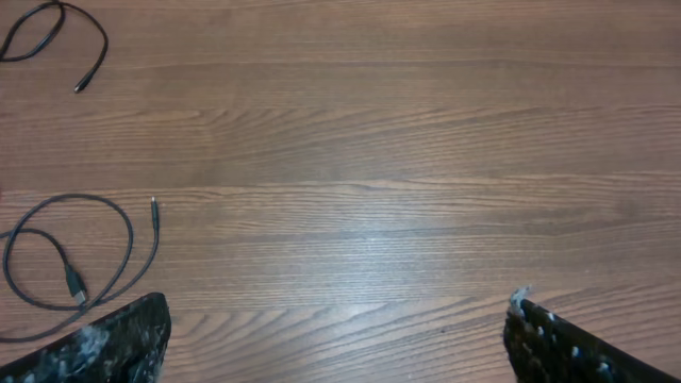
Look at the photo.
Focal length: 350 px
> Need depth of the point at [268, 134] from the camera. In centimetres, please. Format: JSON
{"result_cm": 49.5}
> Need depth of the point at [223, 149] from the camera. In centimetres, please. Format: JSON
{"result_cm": 48.1}
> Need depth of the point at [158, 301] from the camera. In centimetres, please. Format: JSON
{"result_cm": 9.0}
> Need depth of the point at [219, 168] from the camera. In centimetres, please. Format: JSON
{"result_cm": 47.0}
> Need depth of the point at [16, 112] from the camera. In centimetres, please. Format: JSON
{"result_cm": 47.8}
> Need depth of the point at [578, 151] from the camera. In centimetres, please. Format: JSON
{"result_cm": 52.7}
